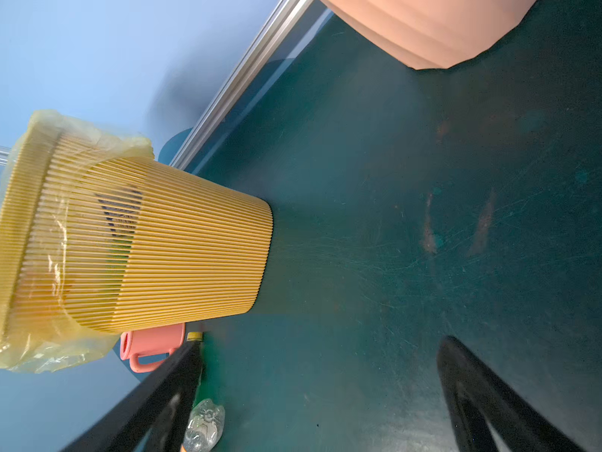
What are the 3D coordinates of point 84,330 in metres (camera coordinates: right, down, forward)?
(-0.237, 0.106, 0.299)

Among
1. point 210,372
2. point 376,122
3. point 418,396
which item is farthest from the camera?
point 210,372

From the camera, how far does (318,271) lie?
34.9cm

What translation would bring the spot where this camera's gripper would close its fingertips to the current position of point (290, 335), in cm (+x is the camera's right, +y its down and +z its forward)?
(-1.6, 10.0, 27.4)

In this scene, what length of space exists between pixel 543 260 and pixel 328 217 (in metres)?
0.22

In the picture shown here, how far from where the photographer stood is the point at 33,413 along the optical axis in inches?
24.24

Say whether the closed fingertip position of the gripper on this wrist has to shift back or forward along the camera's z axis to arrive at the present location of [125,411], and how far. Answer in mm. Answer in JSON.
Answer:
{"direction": "back", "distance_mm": 30}

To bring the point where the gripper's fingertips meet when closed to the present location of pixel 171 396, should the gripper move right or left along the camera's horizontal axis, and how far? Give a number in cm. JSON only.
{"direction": "left", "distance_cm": 4.3}

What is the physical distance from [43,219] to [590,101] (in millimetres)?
463

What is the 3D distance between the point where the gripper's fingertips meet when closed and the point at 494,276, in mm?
182

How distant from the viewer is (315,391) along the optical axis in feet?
1.06

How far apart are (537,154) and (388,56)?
0.21 meters

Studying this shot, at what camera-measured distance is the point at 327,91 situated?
39.2 cm

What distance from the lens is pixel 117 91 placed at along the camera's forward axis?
534mm

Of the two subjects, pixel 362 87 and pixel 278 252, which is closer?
pixel 362 87

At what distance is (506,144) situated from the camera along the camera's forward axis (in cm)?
20.2

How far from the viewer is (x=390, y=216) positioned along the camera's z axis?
0.28 m

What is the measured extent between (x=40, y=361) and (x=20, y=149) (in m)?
0.20

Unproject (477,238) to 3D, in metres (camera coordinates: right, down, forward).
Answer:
(0.150, 0.010, 0.210)

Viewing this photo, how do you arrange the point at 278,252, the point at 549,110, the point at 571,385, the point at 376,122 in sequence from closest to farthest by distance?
the point at 571,385 < the point at 549,110 < the point at 376,122 < the point at 278,252

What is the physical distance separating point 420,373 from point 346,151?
0.25 metres

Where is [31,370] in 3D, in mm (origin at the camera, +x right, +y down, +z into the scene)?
(-282, 141, 293)

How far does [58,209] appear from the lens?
10.14 inches

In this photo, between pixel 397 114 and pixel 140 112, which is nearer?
pixel 397 114

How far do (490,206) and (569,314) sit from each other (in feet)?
0.27

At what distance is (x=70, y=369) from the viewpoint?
2.167 ft
